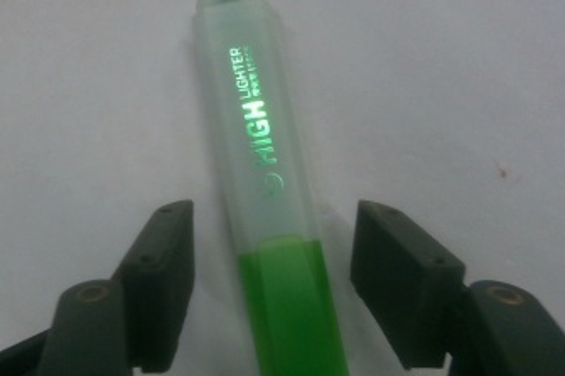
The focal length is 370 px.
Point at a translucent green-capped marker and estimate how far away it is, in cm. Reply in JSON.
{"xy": [284, 277], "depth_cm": 10.0}
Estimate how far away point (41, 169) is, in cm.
12.2
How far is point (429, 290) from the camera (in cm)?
6.8
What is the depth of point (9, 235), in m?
0.119
